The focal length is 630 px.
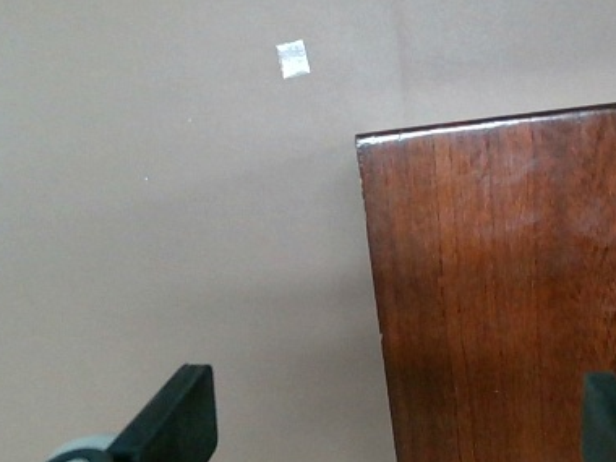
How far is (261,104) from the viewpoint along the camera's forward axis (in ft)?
1.826

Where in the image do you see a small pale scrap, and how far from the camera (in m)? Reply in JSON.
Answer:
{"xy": [295, 59], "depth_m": 0.547}

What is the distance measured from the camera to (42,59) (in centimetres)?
57.8

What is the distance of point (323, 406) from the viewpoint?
58.6 centimetres

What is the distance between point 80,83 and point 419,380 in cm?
40.4

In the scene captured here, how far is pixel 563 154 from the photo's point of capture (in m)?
0.326

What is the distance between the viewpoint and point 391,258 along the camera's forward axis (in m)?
0.348

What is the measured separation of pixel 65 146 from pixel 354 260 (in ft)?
0.902

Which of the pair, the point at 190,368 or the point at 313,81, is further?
the point at 313,81

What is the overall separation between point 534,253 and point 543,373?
69 millimetres

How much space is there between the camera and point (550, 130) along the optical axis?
326mm

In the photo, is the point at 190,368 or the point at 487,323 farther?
the point at 487,323

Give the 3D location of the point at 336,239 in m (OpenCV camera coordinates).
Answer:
(0.027, 0.007, 0.564)

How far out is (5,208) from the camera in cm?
60.2

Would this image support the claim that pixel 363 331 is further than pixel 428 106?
Yes

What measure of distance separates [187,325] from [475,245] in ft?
1.085

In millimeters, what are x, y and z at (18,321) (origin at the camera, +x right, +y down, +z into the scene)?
(-258, 80, 615)

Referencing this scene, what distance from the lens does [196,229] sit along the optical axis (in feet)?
1.903
